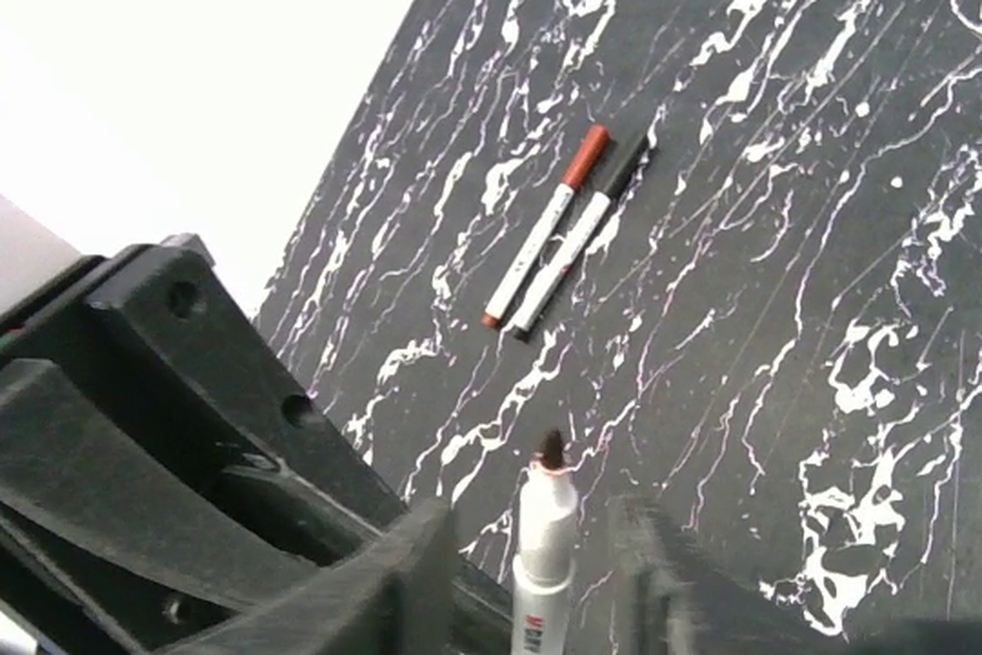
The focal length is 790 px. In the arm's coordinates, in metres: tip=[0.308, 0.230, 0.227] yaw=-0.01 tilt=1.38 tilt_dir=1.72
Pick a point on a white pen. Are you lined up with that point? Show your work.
White pen: pixel (533, 646)
Where the gripper would land if lowered vertically: (898, 646)
Gap right in the picture ≈ -0.014 m
Gap up in the picture ≈ -0.021 m
Picture right, in the arm's axes = (cos(yaw), sin(yaw)) = (cos(-0.01), sin(-0.01)) = (1.000, -0.010)
Picture up, in the arm's axes = (-sin(yaw), cos(yaw)) = (0.010, 1.000)
Move = gap right × picture right + gap up × picture up = -0.014 × (1.000, -0.010) + (-0.021) × (0.010, 1.000) = (-0.014, -0.021) m
New position = tip + move = (0.308, 0.230) + (-0.014, -0.021) = (0.294, 0.209) m
Distance to move = √((-0.014)² + (-0.021)²) = 0.025 m
Lined up (within 0.02 m)? 0.025 ≥ 0.02, so no
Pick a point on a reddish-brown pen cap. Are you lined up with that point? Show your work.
Reddish-brown pen cap: pixel (593, 146)
Where the gripper would land if lowered vertically: (898, 646)
Gap right in the picture ≈ -0.119 m
Gap up in the picture ≈ 0.312 m
Picture right, in the arm's axes = (cos(yaw), sin(yaw)) = (cos(-0.01), sin(-0.01)) = (1.000, -0.010)
Picture up, in the arm's axes = (-sin(yaw), cos(yaw)) = (0.010, 1.000)
Move = gap right × picture right + gap up × picture up = -0.119 × (1.000, -0.010) + 0.312 × (0.010, 1.000) = (-0.116, 0.313) m
New position = tip + move = (0.308, 0.230) + (-0.116, 0.313) = (0.192, 0.543) m
Distance to move = √((-0.116)² + 0.313²) = 0.334 m
Lined up (within 0.02 m)? 0.334 ≥ 0.02, so no
